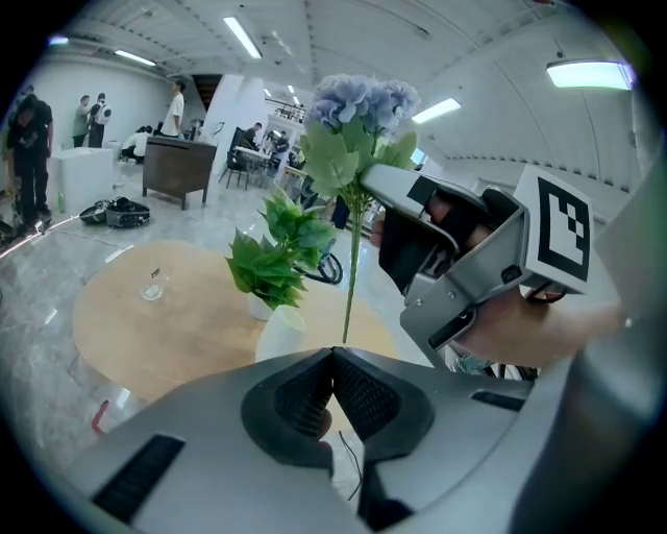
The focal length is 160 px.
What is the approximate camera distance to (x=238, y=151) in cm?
286.4

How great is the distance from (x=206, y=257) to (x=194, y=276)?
109mm

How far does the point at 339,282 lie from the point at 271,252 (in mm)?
1347

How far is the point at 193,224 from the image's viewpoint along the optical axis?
1295 mm

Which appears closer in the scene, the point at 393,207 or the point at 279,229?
the point at 393,207

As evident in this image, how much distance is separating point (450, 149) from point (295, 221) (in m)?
4.595

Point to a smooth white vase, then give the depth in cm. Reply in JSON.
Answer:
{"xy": [278, 332], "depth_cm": 19.8}

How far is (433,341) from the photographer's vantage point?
0.329ft

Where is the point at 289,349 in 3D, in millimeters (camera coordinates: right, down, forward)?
(-60, 115, 207)

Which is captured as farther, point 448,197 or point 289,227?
point 289,227

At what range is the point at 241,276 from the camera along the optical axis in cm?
30.4

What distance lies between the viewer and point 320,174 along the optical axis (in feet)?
0.471

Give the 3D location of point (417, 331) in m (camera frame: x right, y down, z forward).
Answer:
(0.064, 0.046, 0.105)

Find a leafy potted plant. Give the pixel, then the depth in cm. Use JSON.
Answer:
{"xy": [274, 257], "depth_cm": 29.5}

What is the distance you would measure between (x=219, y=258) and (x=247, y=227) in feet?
4.735

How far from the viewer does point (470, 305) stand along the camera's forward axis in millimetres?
82

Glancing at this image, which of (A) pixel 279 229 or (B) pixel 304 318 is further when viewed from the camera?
(B) pixel 304 318

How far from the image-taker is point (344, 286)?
1618 millimetres

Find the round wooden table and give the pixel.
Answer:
(168, 335)

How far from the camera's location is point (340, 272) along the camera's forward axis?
5.689 feet
